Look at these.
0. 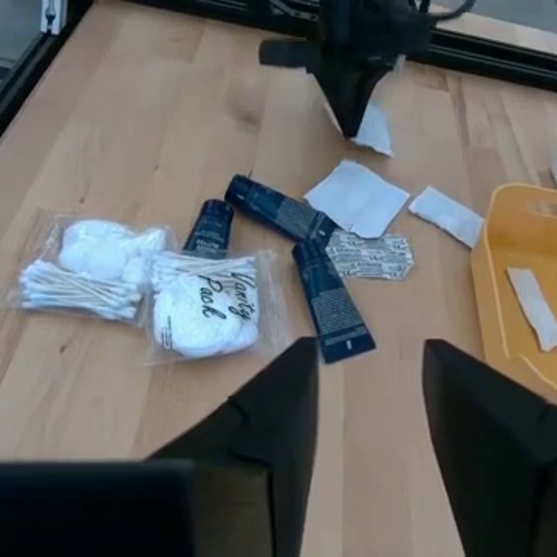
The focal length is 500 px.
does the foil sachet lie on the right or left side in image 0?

right

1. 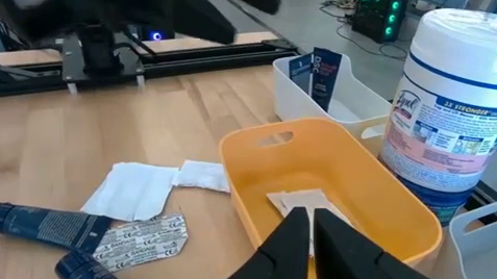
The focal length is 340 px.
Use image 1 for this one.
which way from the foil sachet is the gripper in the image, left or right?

right

